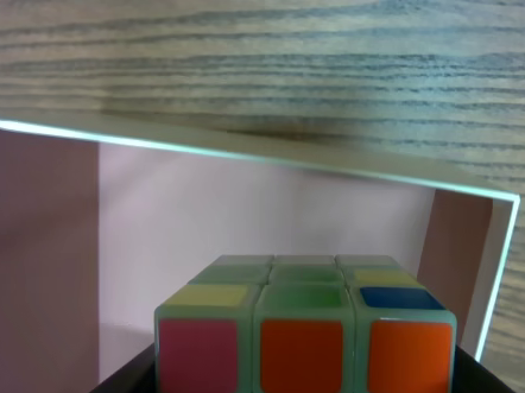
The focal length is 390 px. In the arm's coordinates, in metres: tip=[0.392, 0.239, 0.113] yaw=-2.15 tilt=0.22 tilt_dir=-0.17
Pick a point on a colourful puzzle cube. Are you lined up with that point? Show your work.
Colourful puzzle cube: pixel (304, 336)
Where the gripper would land: (298, 353)
Error right in the image: about 0.002 m
Error up in the image: about 0.018 m
Image right, in the arm's axes = (cos(yaw), sin(yaw)) = (cos(-2.15), sin(-2.15)) = (-0.547, -0.837)
Image up, in the arm's axes = (-sin(yaw), cos(yaw)) = (0.837, -0.547)
Move = error right * image right + error up * image up = 0.002 * (-0.547, -0.837) + 0.018 * (0.837, -0.547) = (0.014, -0.012) m
New position = tip + move = (0.392, 0.239) + (0.014, -0.012) = (0.406, 0.227) m
Length of the move = sqrt(0.014^2 + (-0.012)^2) = 0.018 m
Lined up (within 0.02 m)? 0.018 < 0.02, so yes
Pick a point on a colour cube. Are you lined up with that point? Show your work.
Colour cube: pixel (404, 322)
Where the gripper would land: (298, 353)
Error right in the image: about 0.020 m
Error up in the image: about 0.022 m
Image right, in the arm's axes = (cos(yaw), sin(yaw)) = (cos(-2.15), sin(-2.15)) = (-0.547, -0.837)
Image up, in the arm's axes = (-sin(yaw), cos(yaw)) = (0.837, -0.547)
Move = error right * image right + error up * image up = 0.020 * (-0.547, -0.837) + 0.022 * (0.837, -0.547) = (0.007, -0.029) m
New position = tip + move = (0.392, 0.239) + (0.007, -0.029) = (0.399, 0.210) m
Length of the move = sqrt(0.007^2 + (-0.029)^2) = 0.030 m
Lined up (within 0.02 m)? 0.030 >= 0.02, so no
